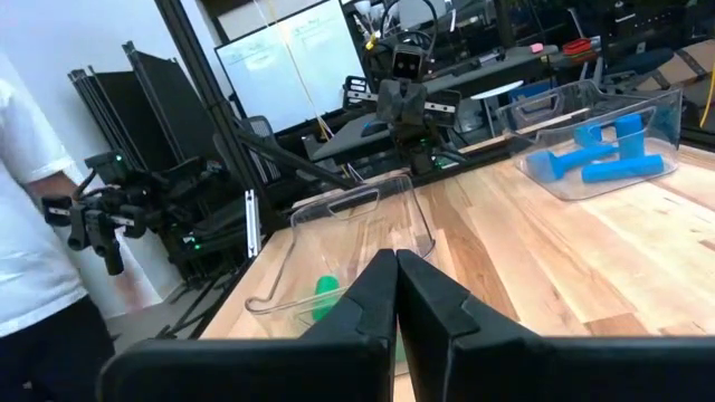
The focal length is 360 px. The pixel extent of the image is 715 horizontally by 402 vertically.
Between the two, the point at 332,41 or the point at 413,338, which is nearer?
the point at 413,338

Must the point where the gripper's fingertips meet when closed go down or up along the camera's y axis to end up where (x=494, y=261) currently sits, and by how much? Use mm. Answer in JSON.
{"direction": "down", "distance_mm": 52}

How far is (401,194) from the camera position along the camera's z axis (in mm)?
756

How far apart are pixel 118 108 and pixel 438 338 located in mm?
2773

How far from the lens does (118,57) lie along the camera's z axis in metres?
2.472

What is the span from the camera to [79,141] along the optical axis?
2196 millimetres

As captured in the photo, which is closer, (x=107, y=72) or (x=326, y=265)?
(x=326, y=265)

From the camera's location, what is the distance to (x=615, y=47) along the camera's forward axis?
6.604 ft

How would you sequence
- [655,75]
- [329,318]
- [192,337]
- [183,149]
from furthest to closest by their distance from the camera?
[655,75] → [183,149] → [192,337] → [329,318]

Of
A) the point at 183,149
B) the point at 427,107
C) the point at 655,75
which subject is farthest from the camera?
the point at 655,75

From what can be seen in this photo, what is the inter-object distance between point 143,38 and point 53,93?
2.584 feet

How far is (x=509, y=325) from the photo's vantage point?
0.063 metres

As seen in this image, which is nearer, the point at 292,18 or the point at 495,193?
the point at 495,193

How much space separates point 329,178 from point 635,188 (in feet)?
1.696

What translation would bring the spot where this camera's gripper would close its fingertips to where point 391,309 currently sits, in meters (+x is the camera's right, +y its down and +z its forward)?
(-0.005, 0.002, -0.039)

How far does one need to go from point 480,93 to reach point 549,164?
1.859ft

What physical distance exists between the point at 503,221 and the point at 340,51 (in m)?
2.642

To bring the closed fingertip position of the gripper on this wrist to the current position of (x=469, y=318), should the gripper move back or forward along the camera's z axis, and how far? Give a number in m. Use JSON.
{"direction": "back", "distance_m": 0.044}

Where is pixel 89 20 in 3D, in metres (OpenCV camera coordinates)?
(-1.796, -1.183, 2.355)

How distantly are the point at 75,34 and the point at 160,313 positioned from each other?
1.844 meters

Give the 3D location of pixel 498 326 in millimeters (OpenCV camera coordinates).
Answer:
(23, 21, 62)

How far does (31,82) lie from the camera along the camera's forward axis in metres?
2.050

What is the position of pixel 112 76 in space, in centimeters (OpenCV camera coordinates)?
(-160.4, -79.6, 229.0)

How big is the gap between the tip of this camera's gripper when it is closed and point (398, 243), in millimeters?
453

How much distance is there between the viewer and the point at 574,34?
10.032ft

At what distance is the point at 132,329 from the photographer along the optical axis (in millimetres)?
2234

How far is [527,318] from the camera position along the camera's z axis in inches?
13.00
